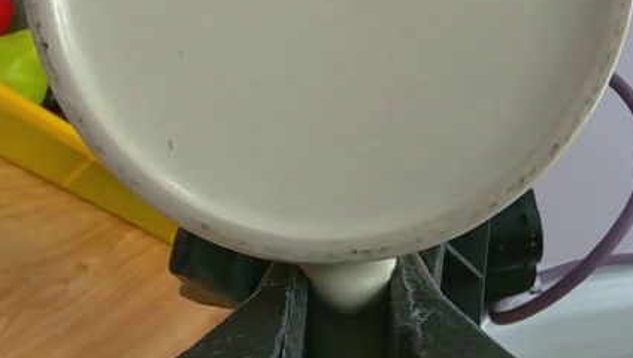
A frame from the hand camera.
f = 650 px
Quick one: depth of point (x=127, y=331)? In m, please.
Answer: 0.529 m, roughly.
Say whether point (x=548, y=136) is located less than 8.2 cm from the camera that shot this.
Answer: no
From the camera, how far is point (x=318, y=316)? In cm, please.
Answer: Point (x=318, y=316) sits about 12.2 cm away.
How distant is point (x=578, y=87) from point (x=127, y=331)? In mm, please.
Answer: The distance is about 488 mm.
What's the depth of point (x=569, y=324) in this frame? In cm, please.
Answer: It's 35.5 cm away.
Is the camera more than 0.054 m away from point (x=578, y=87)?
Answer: yes
